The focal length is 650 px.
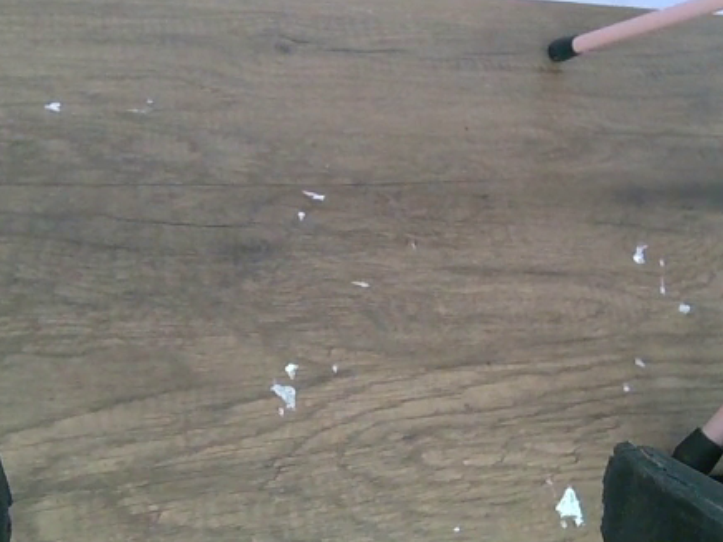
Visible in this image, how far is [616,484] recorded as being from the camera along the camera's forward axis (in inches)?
3.82

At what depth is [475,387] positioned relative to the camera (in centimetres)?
38.6

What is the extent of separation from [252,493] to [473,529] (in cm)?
11.5

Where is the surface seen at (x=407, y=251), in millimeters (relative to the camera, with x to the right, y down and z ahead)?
(29, -13, 426)

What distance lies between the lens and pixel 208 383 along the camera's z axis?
34.5 cm

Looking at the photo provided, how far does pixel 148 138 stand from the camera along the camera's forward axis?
0.42 m

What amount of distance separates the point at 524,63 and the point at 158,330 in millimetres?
389

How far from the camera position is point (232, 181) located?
16.52 inches

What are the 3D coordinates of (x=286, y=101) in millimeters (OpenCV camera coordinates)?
(-56, -124, 470)

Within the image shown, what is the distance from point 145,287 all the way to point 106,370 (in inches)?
2.12

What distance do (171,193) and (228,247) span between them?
0.05 m

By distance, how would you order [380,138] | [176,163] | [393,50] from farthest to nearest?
[393,50], [380,138], [176,163]

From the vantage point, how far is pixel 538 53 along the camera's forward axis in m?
0.58

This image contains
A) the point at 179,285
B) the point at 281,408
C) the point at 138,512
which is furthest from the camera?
the point at 179,285

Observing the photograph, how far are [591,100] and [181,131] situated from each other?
343mm

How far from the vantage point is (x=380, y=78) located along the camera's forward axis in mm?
508

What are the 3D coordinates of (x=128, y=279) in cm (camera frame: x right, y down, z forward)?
(-13.4, 0.5, 36.4)

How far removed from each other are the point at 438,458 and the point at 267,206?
185 mm

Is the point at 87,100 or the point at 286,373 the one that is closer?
the point at 286,373

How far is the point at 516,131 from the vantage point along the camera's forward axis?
51.4 centimetres

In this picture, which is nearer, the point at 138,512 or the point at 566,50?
the point at 138,512

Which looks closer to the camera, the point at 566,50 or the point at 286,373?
the point at 286,373

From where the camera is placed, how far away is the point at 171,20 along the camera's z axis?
1.597 feet
